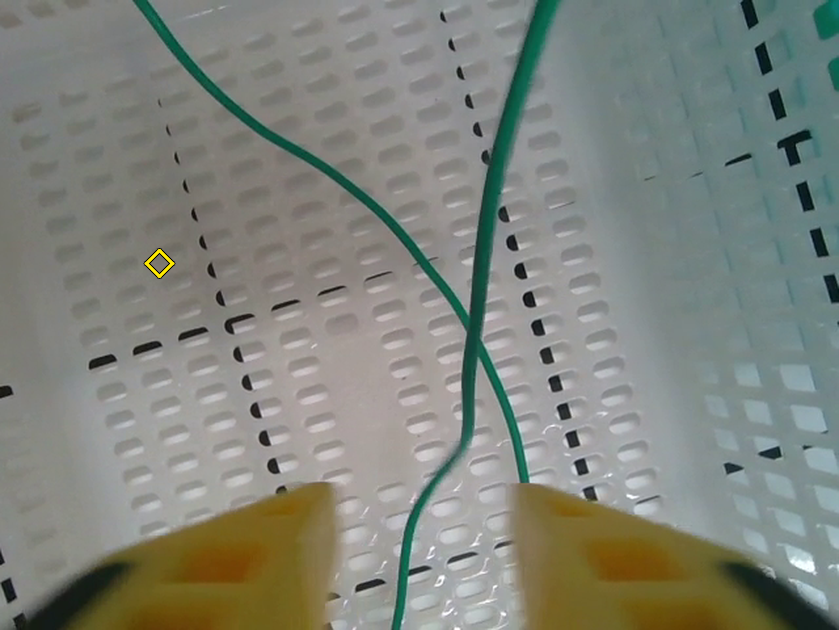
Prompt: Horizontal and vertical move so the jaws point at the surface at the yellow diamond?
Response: 0.087 metres left and 0.013 metres up.

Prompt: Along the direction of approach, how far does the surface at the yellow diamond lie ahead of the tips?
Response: 0.091 metres.

